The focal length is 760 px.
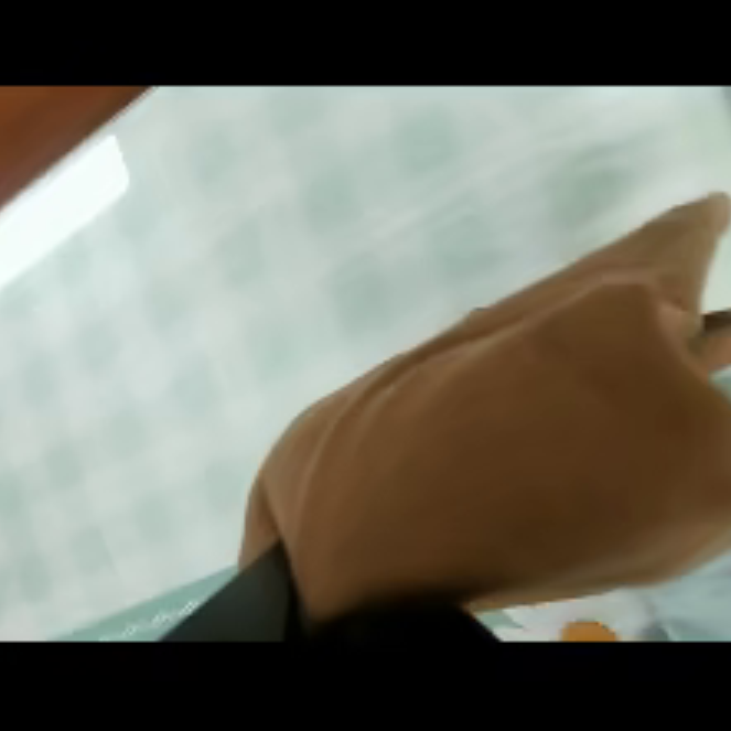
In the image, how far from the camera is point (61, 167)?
664 millimetres

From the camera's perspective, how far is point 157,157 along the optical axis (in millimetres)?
624

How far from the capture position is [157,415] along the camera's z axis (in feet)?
2.040

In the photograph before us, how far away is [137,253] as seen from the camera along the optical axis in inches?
24.87

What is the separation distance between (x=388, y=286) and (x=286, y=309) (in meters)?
0.084

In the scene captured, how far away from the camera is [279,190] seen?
0.580 metres

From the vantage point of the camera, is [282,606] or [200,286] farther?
[200,286]

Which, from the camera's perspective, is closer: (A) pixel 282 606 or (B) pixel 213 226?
(A) pixel 282 606

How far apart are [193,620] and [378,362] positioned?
1.372ft

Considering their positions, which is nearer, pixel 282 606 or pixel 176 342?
pixel 282 606

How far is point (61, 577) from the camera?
0.661 meters

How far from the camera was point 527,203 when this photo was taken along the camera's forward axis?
0.507 metres

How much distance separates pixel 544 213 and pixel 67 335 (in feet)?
1.362

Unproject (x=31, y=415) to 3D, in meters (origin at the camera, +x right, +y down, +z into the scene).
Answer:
(-0.305, 0.045, 0.673)

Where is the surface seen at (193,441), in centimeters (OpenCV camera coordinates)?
(-14.0, 6.2, 60.8)

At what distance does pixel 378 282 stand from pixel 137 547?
0.306 metres

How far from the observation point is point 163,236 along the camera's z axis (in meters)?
0.621

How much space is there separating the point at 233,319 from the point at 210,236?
70mm

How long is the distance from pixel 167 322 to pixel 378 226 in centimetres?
19.6

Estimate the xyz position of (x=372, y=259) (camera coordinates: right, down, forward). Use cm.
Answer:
(0.4, -7.6, 55.1)

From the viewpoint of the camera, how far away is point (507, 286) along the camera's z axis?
51.1 centimetres
